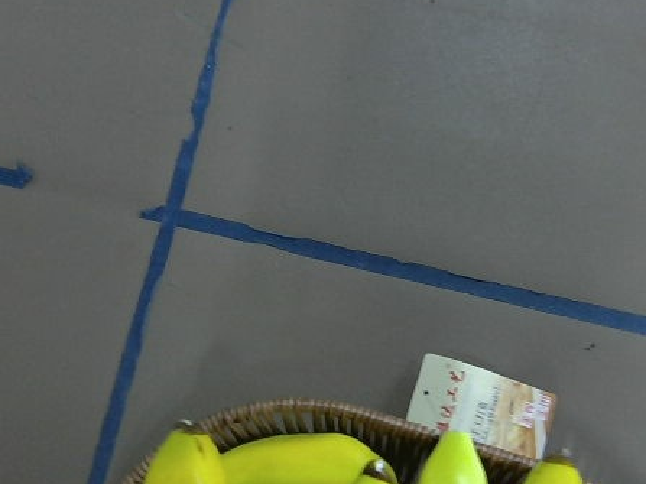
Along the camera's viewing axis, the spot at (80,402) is 15 inches out.
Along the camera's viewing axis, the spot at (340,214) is 15 inches out.
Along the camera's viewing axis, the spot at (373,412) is 12 inches out.
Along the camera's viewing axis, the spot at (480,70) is 15 inches out.
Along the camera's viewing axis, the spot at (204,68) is 16 inches out.
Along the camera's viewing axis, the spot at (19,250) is 16 inches out.
